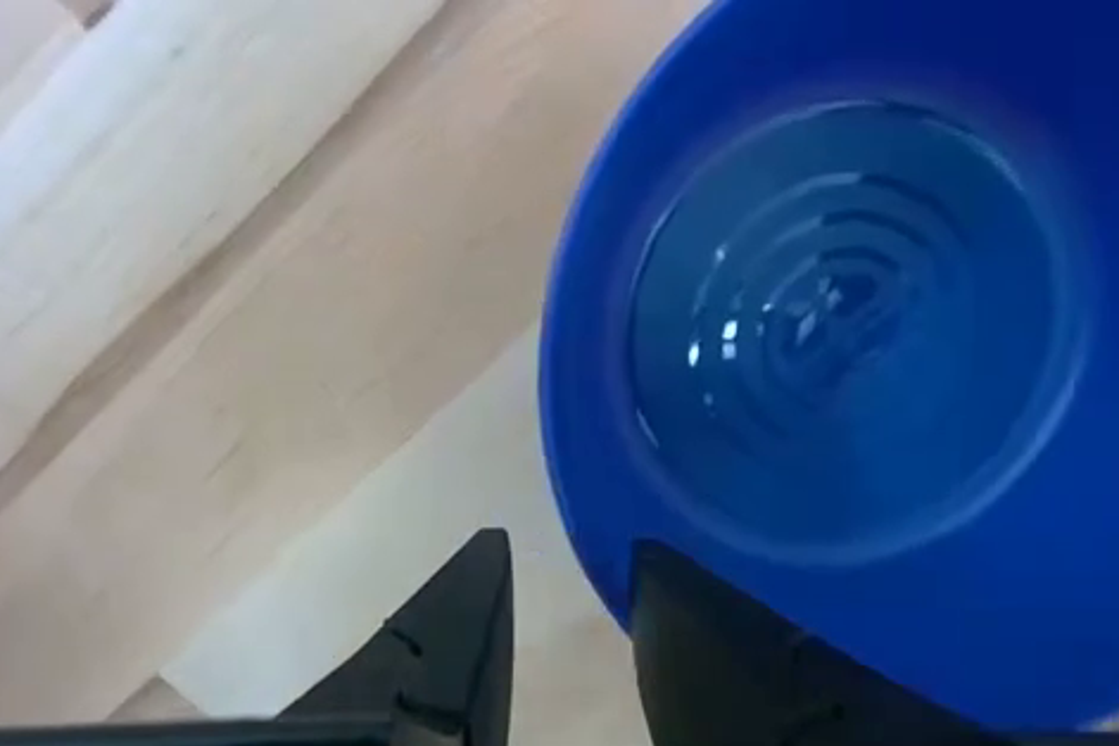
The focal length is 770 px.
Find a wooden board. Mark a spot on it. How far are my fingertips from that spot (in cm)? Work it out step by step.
Where the fingertips would meet: pixel (581, 570), depth ≈ 11.0 cm
Wooden board: pixel (369, 298), depth ≈ 14.3 cm
Forward = object depth - fingertip depth = 14.3 - 11.0 = 3.3 cm
Right of the fingertips ≈ -3.6 cm
Down from the fingertips ≈ -4.5 cm
Total distance = √(forward² + right² + down²) = √(3.3² + (-3.6)² + (-4.5)²) = 6.6 cm
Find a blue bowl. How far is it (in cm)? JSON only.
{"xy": [901, 378], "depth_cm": 14.3}
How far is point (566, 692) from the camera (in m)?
0.165
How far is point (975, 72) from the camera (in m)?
0.123
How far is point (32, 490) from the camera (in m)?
0.151
